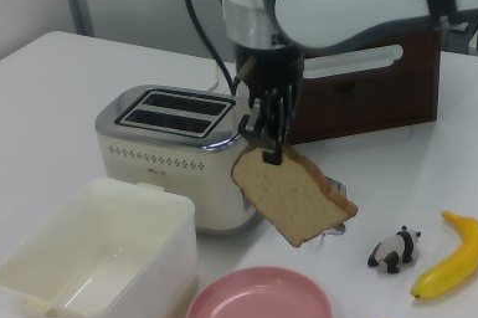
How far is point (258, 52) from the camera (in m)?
0.79
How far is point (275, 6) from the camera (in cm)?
62.1
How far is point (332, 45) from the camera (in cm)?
62.9
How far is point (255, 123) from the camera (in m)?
0.81
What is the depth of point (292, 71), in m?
0.79
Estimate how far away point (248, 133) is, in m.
0.81
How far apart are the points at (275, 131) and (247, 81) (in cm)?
8.0
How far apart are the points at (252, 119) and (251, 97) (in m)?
0.02
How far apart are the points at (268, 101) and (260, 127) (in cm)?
3.1
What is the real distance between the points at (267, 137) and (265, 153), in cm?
5.6
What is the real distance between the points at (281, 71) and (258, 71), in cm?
2.3
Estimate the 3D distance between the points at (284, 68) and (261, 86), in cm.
3.2
